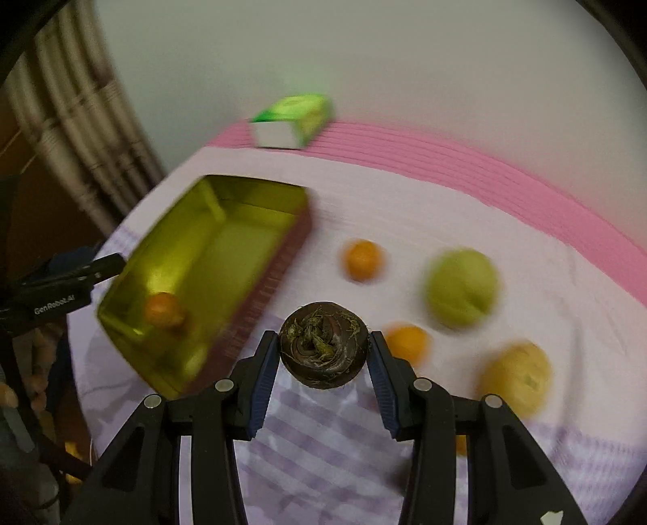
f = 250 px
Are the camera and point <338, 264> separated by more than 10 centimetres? Yes
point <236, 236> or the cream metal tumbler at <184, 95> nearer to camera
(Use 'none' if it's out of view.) none
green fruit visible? Yes
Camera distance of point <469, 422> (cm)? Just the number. 6.1
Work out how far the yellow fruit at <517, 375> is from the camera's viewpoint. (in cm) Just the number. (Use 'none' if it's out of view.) 12.3
